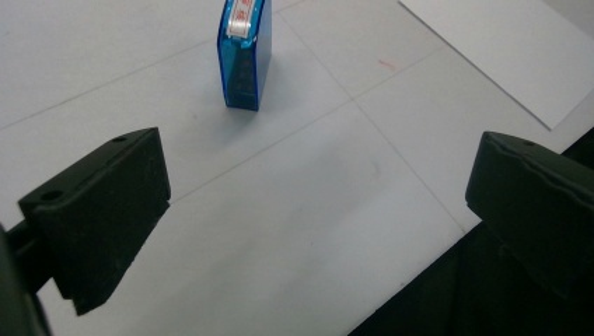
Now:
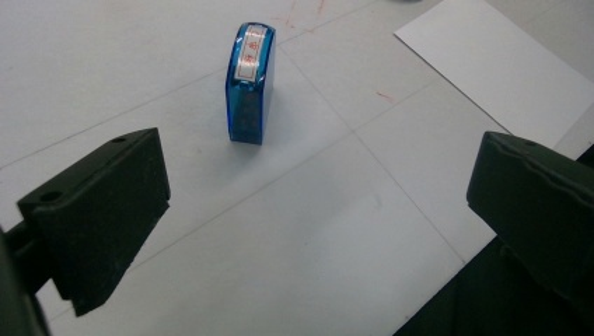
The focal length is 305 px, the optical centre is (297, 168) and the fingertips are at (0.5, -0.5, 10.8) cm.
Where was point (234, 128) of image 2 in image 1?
[229, 92]
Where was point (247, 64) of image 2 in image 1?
[239, 21]
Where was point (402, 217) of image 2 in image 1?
[401, 185]
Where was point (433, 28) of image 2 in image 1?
out of view
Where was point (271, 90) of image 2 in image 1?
[268, 56]
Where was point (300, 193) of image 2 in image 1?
[296, 160]
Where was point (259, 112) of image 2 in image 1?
[254, 76]
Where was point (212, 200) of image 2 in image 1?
[206, 165]
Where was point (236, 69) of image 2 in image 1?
[227, 25]
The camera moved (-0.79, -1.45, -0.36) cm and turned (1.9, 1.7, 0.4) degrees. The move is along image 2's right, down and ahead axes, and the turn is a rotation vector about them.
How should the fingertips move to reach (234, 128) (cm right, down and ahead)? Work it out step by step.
Same point in image 1: (229, 92)
Lens distortion: small
Without the rotation = (229, 92) rotated by (-1.9, -1.7, -0.4) degrees = (219, 103)
Disparity in y = 103 - 128 = -25 px
Pixels from centre = 103 - 168 = -65 px
Depth = (focal length * move down - pixels from centre * move ahead) / disparity = (305 * (-1.45) - (-65) * (-0.36)) / (-25) = (-442.25 - 23.4) / (-25) = -465.65 / (-25) = 18.6 cm
Right of the camera = (x - centre x) * depth / focal length = (234 - 297) * 18.6 / 305 = -3.8 cm
Down from the camera = (y - centre y) * depth / focal length = (128 - 168) * 18.6 / 305 = -2.4 cm
Offset = (right, down, depth) - fingertips = (-3.8, -2.4, 18.6) - (0.5, -0.5, 10.8) = (-4.3, -1.9, 7.8) cm
Would closing now pinch that exact spot? no
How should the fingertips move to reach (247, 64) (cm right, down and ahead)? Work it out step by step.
Same point in image 1: (239, 21)
Lens distortion: small
Without the rotation = (239, 21) rotated by (-1.9, -1.7, -0.4) degrees = (230, 33)
Disparity in y = 33 - 64 = -31 px
Pixels from centre = 33 - 168 = -135 px
Depth = (focal length * move down - pixels from centre * move ahead) / disparity = (305 * (-1.45) - (-135) * (-0.36)) / (-31) = (-442.25 - 48.6) / (-31) = -490.85 / (-31) = 15.8 cm
Right of the camera = (x - centre x) * depth / focal length = (247 - 297) * 15.8 / 305 = -2.6 cm
Down from the camera = (y - centre y) * depth / focal length = (64 - 168) * 15.8 / 305 = -5.4 cm
Offset = (right, down, depth) - fingertips = (-2.6, -5.4, 15.8) - (0.5, -0.5, 10.8) = (-3.1, -4.9, 5.0) cm
Would closing now pinch that exact spot? no
